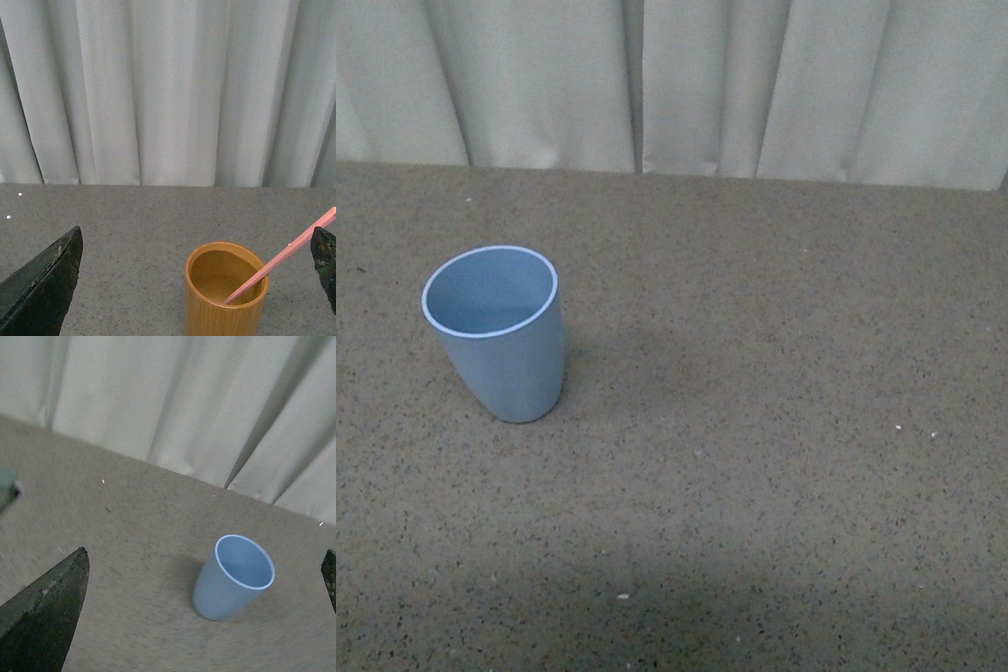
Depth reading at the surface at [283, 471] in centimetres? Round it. 60 centimetres
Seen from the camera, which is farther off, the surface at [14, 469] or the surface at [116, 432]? the surface at [116, 432]
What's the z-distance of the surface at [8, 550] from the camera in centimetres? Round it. 35 centimetres
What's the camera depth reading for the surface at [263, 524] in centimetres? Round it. 61 centimetres
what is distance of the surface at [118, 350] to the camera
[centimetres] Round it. 48 centimetres
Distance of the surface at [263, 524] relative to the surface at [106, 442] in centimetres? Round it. 38 centimetres
